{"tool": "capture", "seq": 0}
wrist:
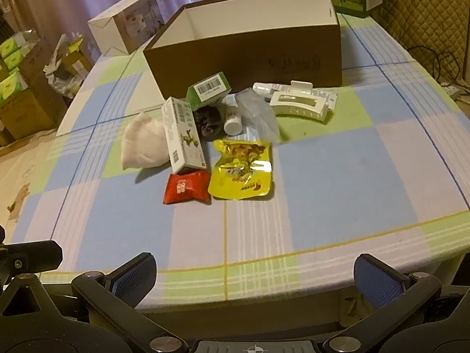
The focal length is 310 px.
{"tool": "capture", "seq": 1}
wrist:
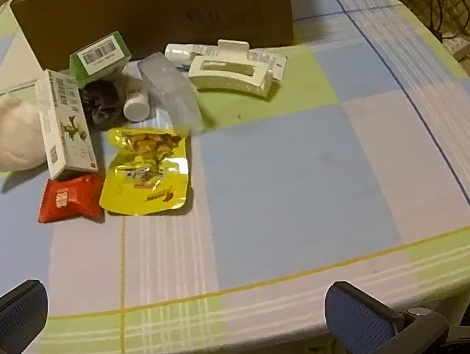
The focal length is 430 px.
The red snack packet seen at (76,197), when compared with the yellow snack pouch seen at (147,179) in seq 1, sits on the left.
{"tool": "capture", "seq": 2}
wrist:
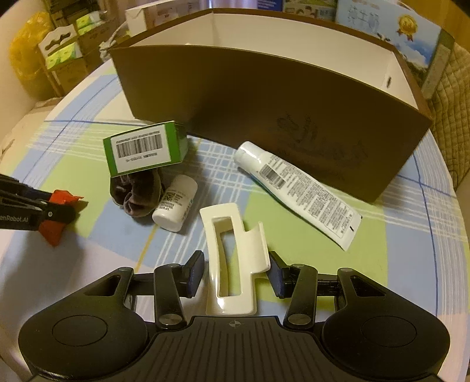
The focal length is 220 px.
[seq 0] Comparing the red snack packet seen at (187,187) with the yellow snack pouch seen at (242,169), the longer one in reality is the yellow snack pouch.
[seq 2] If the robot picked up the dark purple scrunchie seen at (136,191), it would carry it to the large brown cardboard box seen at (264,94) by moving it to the right in the frame.
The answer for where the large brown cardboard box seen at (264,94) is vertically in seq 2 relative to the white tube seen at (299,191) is up.
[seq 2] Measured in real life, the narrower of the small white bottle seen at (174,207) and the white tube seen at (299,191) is the small white bottle.
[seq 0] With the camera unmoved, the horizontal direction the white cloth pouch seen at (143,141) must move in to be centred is right.
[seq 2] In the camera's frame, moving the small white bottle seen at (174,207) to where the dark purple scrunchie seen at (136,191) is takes 3.4 cm to the left, 1.3 cm up and 0.3 cm back.
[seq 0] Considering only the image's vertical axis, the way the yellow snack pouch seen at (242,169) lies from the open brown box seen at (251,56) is down.
